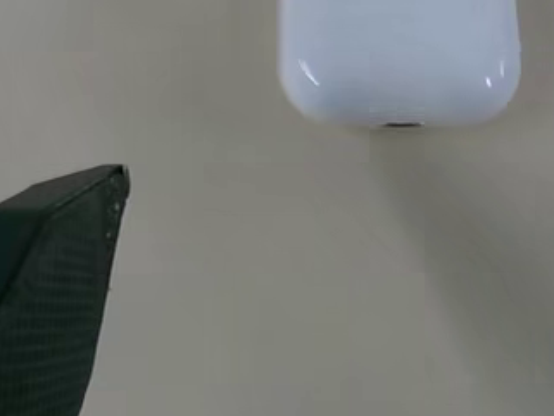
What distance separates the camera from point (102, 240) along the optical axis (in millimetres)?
94

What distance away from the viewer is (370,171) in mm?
132

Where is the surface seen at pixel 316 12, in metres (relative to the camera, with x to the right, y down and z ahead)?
(0.007, -0.037, 0.125)

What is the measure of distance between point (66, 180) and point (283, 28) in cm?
5.4

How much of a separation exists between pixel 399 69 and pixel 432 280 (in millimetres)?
39

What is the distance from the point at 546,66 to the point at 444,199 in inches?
1.35

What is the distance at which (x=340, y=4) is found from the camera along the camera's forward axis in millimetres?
124

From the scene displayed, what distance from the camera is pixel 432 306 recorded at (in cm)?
12.4

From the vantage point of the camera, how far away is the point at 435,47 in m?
0.12

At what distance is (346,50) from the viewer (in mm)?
124

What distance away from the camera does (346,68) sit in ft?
0.41

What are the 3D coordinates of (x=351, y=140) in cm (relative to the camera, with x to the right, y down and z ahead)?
(1.5, -1.3, 13.4)

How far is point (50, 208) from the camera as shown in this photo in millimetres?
76

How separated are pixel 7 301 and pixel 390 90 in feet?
0.27

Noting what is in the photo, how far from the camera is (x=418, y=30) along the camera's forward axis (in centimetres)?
12.3

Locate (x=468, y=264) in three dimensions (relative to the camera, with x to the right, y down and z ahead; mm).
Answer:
(35, 10, 124)

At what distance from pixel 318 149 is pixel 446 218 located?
0.03 metres
